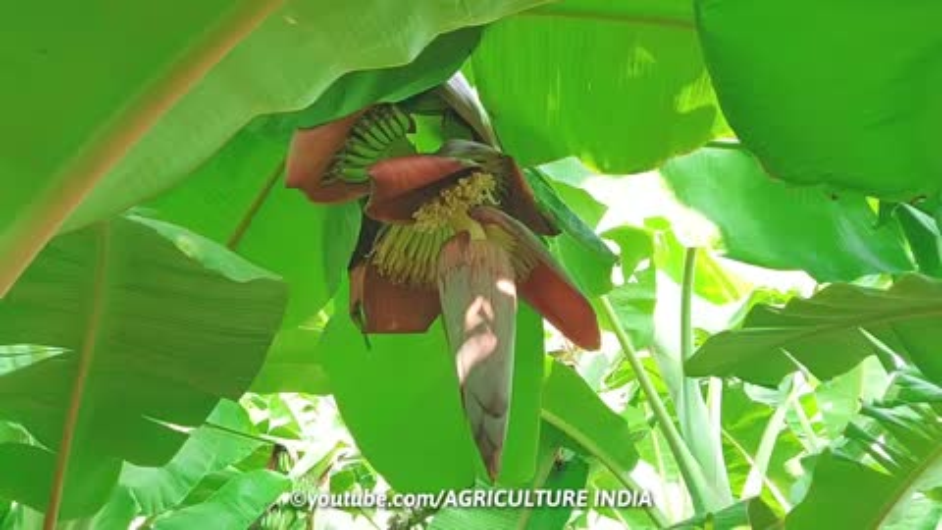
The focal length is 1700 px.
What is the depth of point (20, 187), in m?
1.906
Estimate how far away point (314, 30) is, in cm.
192.5
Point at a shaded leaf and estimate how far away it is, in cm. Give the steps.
Pixel: (785, 218)
Edge pixels: (662, 169), (911, 269)
Span in the image = sqrt((911 - 662)^2 + (269 - 169)^2) = 268 px
Actual span: about 58.1 cm
Depth = focal length * actual span / span in the image = 1700 * 58.1 / 268 = 368.5 cm
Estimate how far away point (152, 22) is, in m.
1.889
